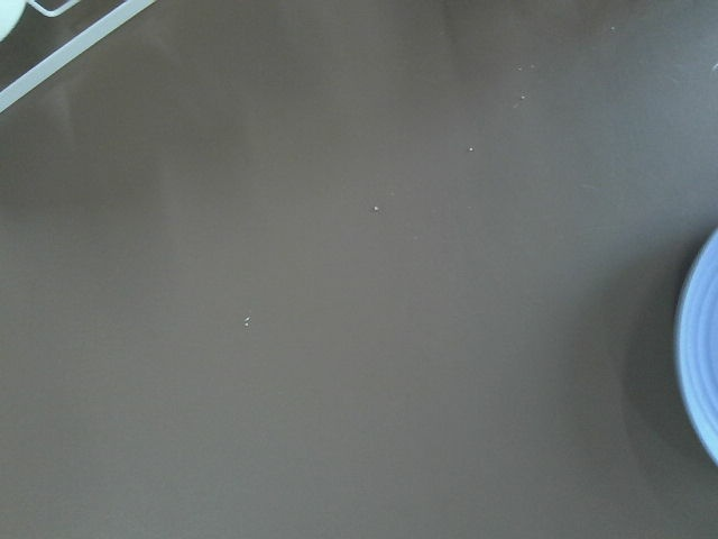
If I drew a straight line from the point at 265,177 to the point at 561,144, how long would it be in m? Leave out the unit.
0.198
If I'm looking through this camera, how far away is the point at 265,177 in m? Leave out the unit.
0.346
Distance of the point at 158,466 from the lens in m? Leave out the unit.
0.339
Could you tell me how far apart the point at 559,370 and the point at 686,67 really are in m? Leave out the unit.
0.220
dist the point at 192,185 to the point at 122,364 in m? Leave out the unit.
0.126
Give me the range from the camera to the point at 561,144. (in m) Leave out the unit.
0.347
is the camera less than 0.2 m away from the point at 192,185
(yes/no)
no
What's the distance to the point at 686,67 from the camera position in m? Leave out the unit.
0.348
